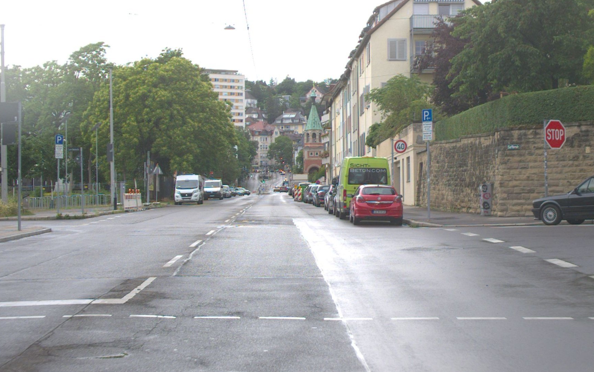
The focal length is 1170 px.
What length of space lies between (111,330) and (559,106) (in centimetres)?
2942

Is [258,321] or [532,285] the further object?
[532,285]

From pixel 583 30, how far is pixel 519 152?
295 inches

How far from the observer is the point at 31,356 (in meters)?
10.0

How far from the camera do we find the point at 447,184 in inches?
2160

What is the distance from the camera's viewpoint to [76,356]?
1015 centimetres

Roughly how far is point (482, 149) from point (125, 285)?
3152cm

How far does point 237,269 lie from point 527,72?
24.1 m

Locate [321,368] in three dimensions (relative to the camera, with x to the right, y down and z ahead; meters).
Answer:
(0.20, 1.49, 9.66)

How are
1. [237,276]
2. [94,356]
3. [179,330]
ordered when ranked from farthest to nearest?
1. [237,276]
2. [179,330]
3. [94,356]

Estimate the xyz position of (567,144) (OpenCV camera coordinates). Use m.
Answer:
(8.27, -1.26, 35.89)

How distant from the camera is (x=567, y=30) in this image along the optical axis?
4075cm

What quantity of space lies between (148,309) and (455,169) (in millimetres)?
40692

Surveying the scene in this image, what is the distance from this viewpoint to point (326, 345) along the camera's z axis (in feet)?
35.7

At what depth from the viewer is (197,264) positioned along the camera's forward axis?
20306 millimetres

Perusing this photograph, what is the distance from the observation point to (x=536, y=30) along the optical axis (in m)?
40.8

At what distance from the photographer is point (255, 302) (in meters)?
14.7

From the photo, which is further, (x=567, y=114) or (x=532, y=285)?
(x=567, y=114)

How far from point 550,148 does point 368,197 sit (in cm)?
635

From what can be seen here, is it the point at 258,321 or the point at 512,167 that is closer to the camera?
the point at 258,321

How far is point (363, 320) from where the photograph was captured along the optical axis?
1282 cm

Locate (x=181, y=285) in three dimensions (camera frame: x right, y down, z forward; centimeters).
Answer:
(-162, 139, 1650)

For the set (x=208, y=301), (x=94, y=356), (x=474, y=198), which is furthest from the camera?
(x=474, y=198)
